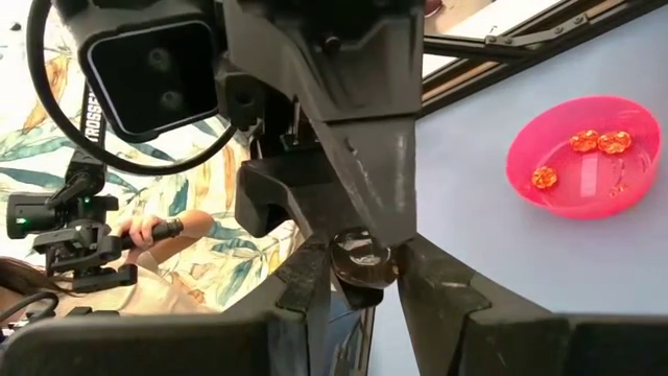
Looking at the pink bowl seen at [585, 157] and pixel [339, 284], the one further back is the pink bowl seen at [585, 157].
Looking at pixel [628, 221] and pixel [262, 72], the one further back is pixel [628, 221].
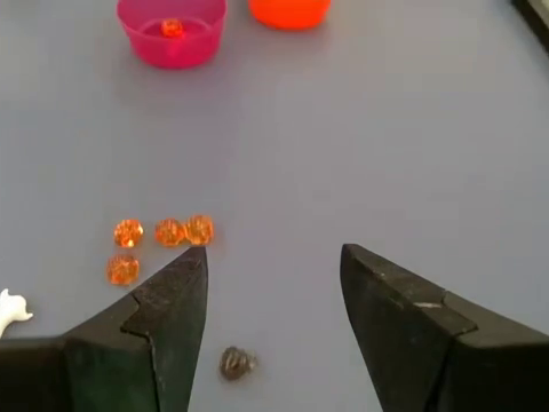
Looking at the pink bowl seen at [169, 28] and pixel [112, 332], the one further back is the pink bowl seen at [169, 28].
Looking at pixel [419, 176] and pixel [257, 299], the one further back is pixel [419, 176].
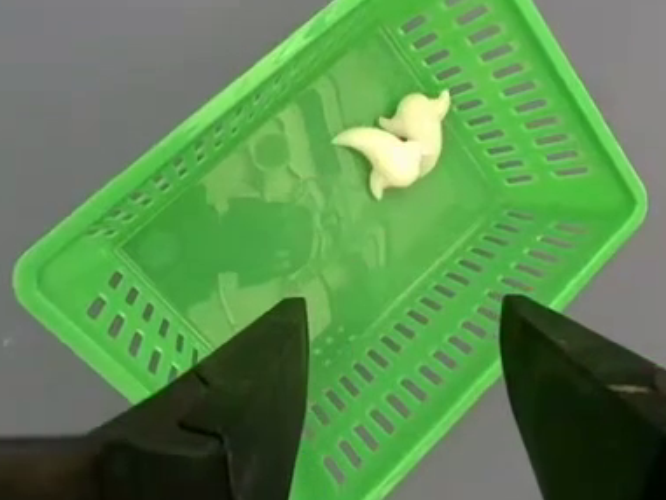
Looking at pixel [437, 416] and pixel [221, 214], the one further back is pixel [221, 214].
